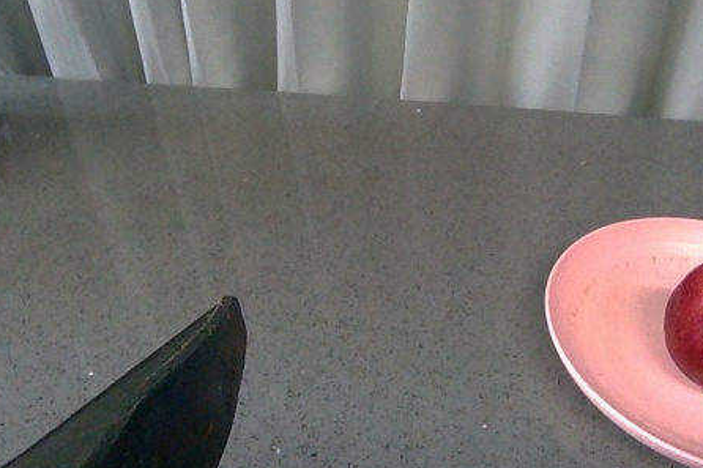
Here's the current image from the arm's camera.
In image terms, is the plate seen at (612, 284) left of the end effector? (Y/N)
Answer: N.
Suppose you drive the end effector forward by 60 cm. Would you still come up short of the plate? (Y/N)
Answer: N.
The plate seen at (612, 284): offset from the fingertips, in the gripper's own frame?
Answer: Right by 12.3 cm, down by 22.1 cm, forward by 28.9 cm.
